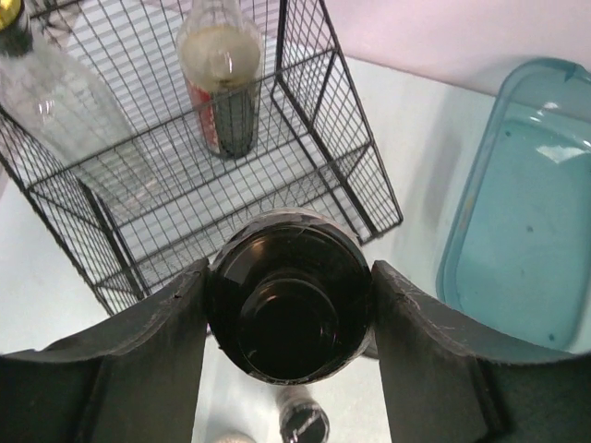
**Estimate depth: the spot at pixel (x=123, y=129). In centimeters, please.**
about 29.6 cm

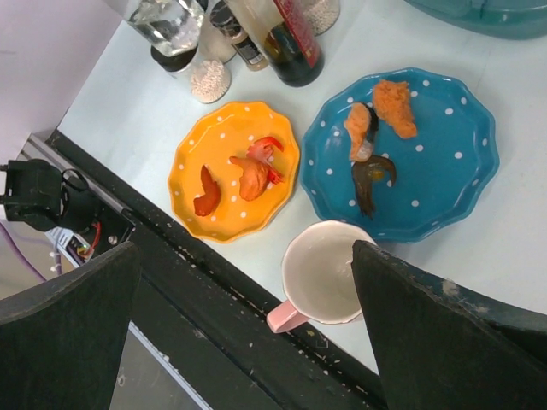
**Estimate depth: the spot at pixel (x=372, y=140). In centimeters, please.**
about 41.4 cm

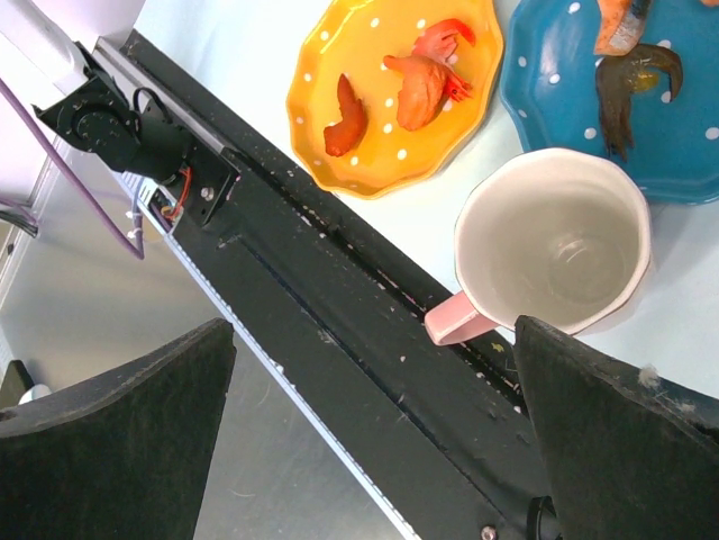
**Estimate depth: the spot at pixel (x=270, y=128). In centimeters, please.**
about 48.5 cm

